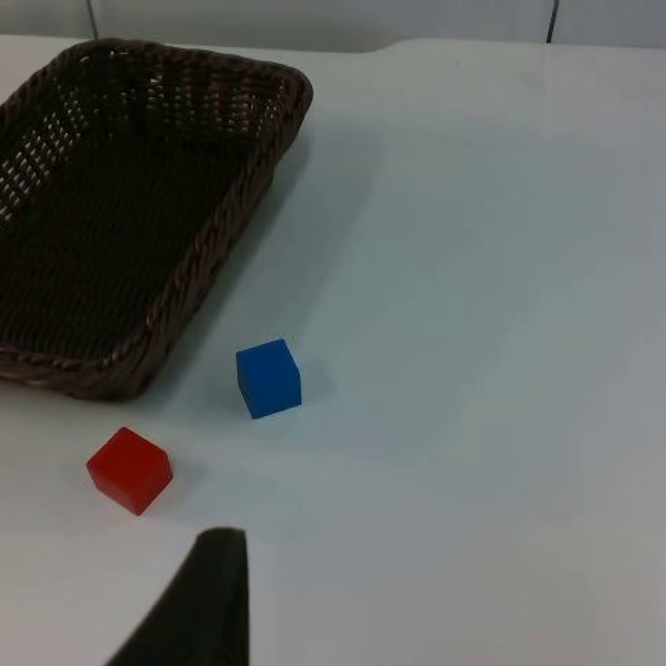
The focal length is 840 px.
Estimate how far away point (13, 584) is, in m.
0.421
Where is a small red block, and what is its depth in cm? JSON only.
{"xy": [129, 471], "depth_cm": 43.0}
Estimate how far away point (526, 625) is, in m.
0.397
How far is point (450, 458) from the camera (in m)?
0.458
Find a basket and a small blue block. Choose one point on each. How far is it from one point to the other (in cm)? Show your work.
Basket: pixel (217, 265), depth ≈ 51.5 cm
Small blue block: pixel (268, 379), depth ≈ 46.2 cm
Difference across the image ≈ 7.5 cm
Depth difference = 51.5 − 46.2 = 5.3 cm
Straight-line distance = √(difference across the image² + depth difference²) = √(7.5² + 5.3²) = 9.2 cm
